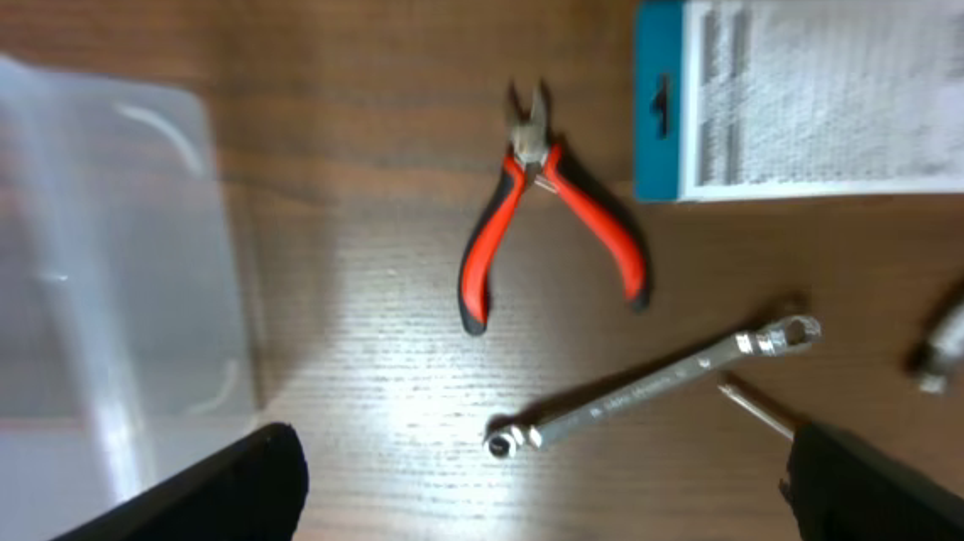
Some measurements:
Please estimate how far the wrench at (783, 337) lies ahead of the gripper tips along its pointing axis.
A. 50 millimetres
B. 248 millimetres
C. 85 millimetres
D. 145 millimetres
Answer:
D
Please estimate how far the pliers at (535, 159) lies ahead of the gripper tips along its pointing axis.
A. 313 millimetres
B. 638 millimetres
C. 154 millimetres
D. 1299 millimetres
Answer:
C
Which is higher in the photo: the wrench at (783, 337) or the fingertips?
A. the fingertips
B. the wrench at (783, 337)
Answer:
B
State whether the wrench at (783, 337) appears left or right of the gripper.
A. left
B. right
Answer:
B
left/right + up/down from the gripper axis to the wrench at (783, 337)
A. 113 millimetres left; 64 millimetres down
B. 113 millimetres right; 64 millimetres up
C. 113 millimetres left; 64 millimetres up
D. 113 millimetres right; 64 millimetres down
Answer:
D
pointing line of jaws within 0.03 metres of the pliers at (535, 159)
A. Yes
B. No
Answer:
A
